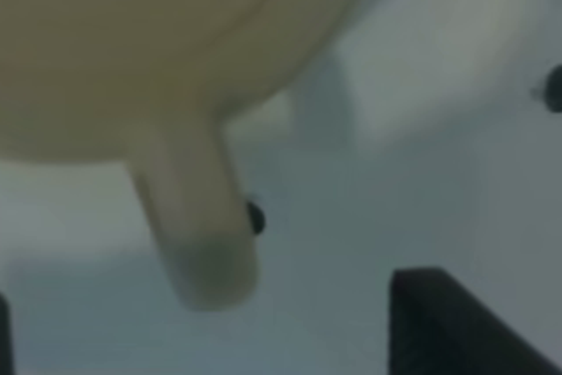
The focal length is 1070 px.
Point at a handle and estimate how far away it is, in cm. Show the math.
Position in the image: (194, 226)
Endpoints: (152, 228), (244, 197)
Span in pixels = √((244 − 152)² + (228 − 197)²) = 97 px
Actual span ≈ 1.2 cm
Distance from the camera = focal length × actual span / span in pixels = 1070 × 1.2 / 97 = 13.2 cm
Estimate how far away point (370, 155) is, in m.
0.191
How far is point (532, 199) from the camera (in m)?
0.196
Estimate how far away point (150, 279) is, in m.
0.191
